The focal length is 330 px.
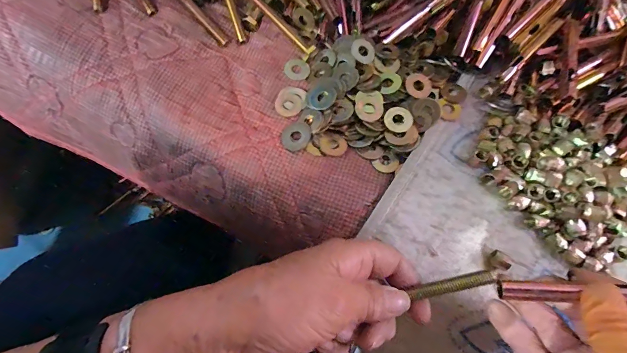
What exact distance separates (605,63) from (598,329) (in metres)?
0.25

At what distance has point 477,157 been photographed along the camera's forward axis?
0.910 feet

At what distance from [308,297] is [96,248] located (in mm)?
697

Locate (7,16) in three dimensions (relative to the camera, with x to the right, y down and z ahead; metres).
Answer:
(-0.286, -0.150, 0.303)

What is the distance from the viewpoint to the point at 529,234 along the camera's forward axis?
0.868ft

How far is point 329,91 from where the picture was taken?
0.29 meters

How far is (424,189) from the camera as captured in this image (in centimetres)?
27.0

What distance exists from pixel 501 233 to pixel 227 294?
215 millimetres

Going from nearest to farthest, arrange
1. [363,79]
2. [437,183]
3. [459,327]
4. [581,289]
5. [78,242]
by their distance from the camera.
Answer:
[581,289]
[459,327]
[437,183]
[363,79]
[78,242]

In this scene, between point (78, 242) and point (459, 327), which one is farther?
point (78, 242)

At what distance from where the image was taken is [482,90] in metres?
0.31

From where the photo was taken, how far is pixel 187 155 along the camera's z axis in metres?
0.29

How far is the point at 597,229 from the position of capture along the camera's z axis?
0.829ft

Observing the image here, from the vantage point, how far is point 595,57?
30.2 cm

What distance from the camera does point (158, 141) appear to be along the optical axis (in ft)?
0.97

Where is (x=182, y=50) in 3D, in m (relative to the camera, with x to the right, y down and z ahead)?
(-0.123, -0.118, 0.306)

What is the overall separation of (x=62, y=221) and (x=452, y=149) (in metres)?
0.70

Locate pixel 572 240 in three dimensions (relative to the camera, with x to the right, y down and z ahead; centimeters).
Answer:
(20.2, 5.0, 25.9)

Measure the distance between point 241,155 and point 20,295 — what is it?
2.051 ft

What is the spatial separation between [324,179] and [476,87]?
176mm

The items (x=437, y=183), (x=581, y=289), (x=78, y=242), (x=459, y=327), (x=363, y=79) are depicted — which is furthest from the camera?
(x=78, y=242)

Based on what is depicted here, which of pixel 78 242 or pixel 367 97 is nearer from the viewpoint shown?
pixel 367 97
